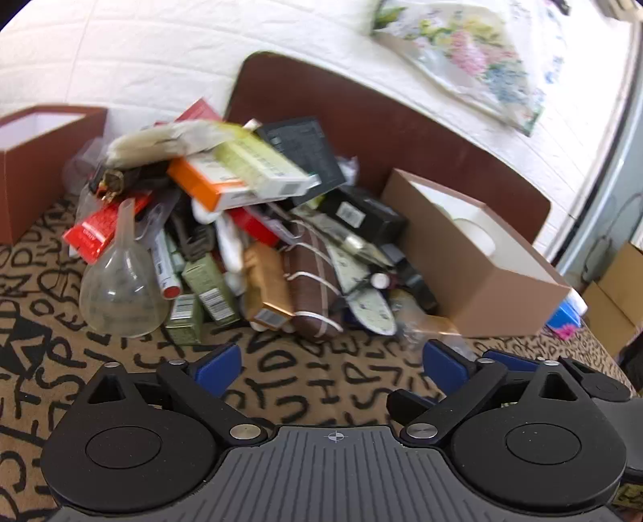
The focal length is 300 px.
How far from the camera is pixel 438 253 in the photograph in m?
0.399

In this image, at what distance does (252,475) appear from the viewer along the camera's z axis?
0.154ft

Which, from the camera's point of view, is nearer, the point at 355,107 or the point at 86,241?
the point at 86,241

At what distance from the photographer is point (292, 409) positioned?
21.0 centimetres

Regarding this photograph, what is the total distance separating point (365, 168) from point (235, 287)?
374 millimetres

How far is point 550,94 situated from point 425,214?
1.964 feet

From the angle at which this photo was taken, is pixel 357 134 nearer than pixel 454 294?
No

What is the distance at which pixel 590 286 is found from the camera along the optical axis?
1.104 meters

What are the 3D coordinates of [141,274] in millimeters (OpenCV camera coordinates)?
(-153, 1, 206)

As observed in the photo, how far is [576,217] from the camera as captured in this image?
0.821 meters

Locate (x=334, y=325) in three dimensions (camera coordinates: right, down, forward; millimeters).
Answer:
(2, 47, 266)

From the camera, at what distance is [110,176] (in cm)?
17.7

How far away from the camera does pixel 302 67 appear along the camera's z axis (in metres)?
0.406

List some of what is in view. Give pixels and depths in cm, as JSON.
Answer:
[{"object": "letter-print tablecloth", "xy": [321, 381], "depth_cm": 24.3}]

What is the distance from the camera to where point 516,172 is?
662mm

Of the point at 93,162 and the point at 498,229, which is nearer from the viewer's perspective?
the point at 93,162

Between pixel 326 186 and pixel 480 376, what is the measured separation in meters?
0.313

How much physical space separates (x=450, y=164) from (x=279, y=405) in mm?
567
